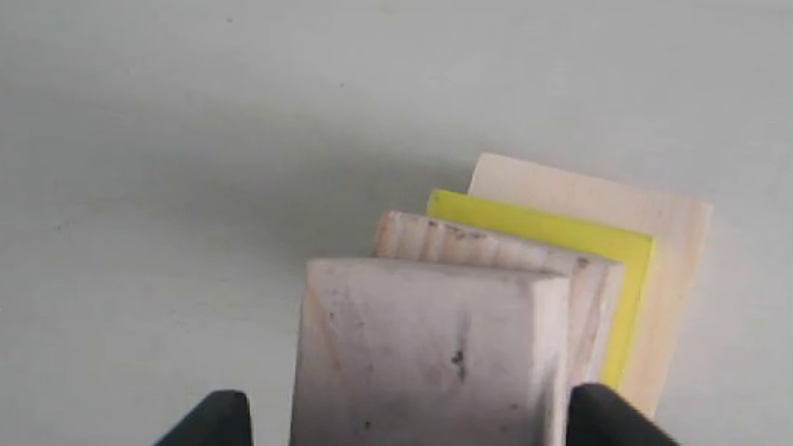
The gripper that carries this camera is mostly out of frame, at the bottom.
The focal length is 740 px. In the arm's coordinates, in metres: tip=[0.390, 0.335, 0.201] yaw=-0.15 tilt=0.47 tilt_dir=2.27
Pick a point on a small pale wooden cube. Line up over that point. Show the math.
Small pale wooden cube: pixel (427, 374)
Spot straight below the gripper: (410, 445)
Gap right in the picture ≈ 0.003 m
Gap up in the picture ≈ 0.012 m
Picture right, in the arm's axes = (cos(yaw), sin(yaw)) = (cos(-0.15), sin(-0.15)) = (0.989, -0.149)
Picture up, in the arm's axes = (-sin(yaw), cos(yaw)) = (0.149, 0.989)
Move = gap right × picture right + gap up × picture up = 0.003 × (0.989, -0.149) + 0.012 × (0.149, 0.989) = (0.005, 0.011) m
Goal = tip + move = (0.390, 0.335) + (0.005, 0.011) = (0.395, 0.346) m
Length of the move = √(0.005² + 0.011²) = 0.012 m
Lined up before moving (within 0.02 m)? 0.012 < 0.02, so yes
